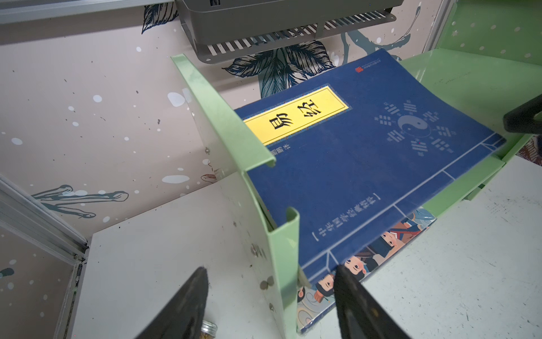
**Question:** Which side would I find the top navy book located at (369, 144) on relative to my fingers, left or right?
Options: right | left
**Answer:** right

**Question:** How far apart sideways are the gripper tips and the metal lid located at (209, 328), and in what direction?
Options: right: 9.0 centimetres | left: 9.0 centimetres
**Answer:** left: 9.0 centimetres

**Question:** Determine the axial distance between the fingertips and the metal lid located at (209, 328).
Options: 2.1 centimetres | 5.8 centimetres | 3.5 centimetres | 9.6 centimetres
**Answer:** 9.6 centimetres

**Question:** The top navy book located at (369, 144) — how far ahead of the fingertips along the approach axis?
Options: 12.2 centimetres | 7.1 centimetres | 4.2 centimetres
**Answer:** 7.1 centimetres

